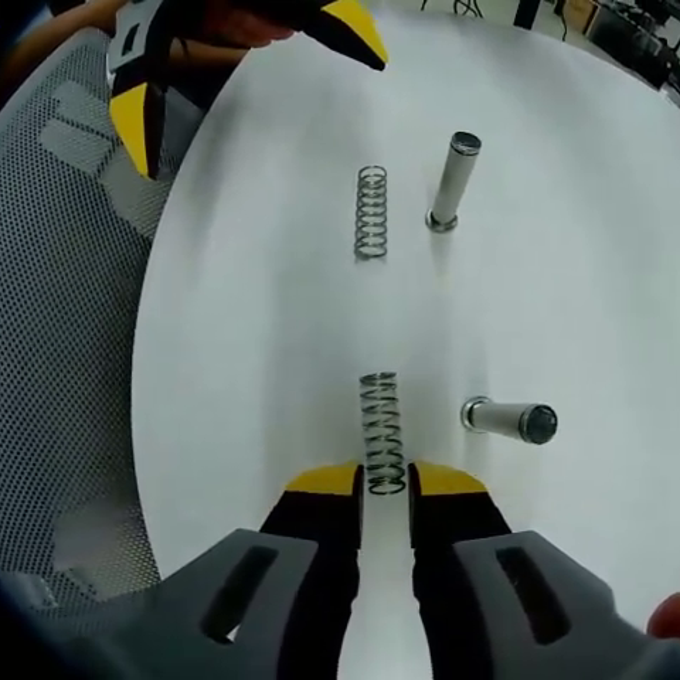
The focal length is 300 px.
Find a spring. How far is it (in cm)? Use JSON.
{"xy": [384, 461], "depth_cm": 12.0}
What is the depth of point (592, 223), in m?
0.15
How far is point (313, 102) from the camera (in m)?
0.17
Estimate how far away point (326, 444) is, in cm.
12.4
